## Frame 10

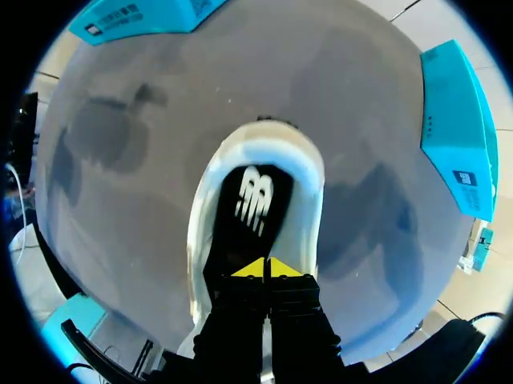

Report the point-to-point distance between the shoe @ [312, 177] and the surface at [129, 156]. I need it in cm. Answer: It's about 22.2 centimeters.
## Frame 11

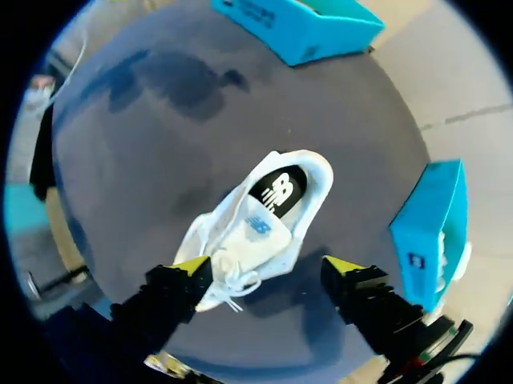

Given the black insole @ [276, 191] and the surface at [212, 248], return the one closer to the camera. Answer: The surface at [212, 248] sits closer.
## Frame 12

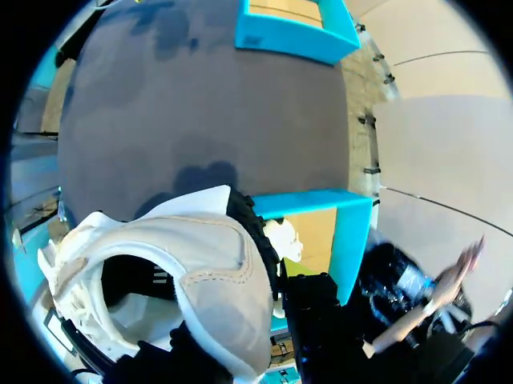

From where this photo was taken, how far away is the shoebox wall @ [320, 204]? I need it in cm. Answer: 32.4 centimeters.
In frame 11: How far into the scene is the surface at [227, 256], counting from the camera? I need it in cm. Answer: The surface at [227, 256] sits about 16.8 centimeters away.
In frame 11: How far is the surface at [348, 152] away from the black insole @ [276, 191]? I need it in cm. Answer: It comes to 17.4 centimeters.
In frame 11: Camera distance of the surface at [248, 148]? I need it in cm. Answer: 25.6 centimeters or so.
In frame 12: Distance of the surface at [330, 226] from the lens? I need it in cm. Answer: Roughly 49.5 centimeters.
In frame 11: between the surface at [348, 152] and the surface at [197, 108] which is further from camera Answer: The surface at [348, 152] is deeper.
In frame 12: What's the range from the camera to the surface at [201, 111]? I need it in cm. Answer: It's 33.3 centimeters away.
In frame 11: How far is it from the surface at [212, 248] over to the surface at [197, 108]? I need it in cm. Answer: I get 22.3 centimeters.
